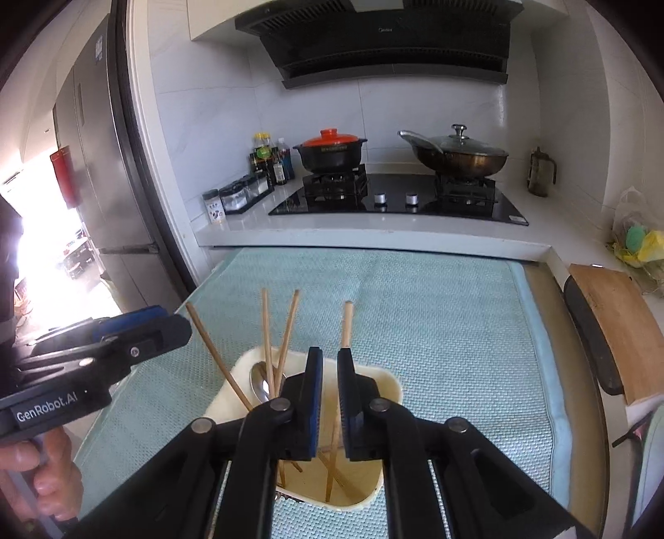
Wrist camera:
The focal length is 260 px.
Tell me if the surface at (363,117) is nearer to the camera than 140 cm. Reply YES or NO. YES.
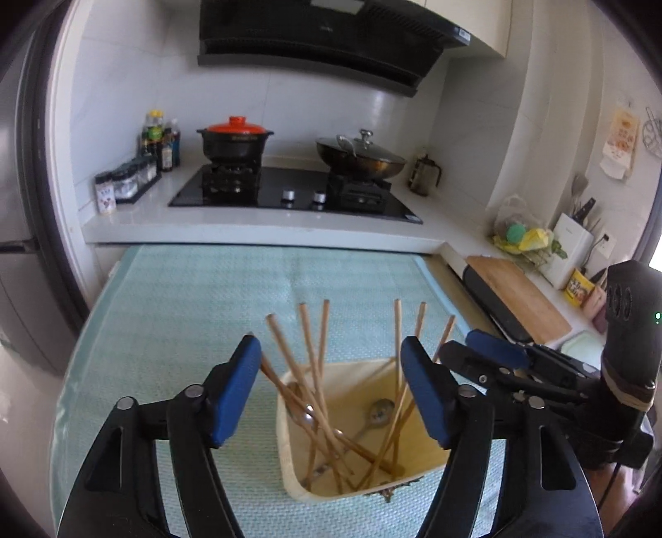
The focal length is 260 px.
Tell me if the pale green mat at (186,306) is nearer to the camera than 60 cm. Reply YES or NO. YES.
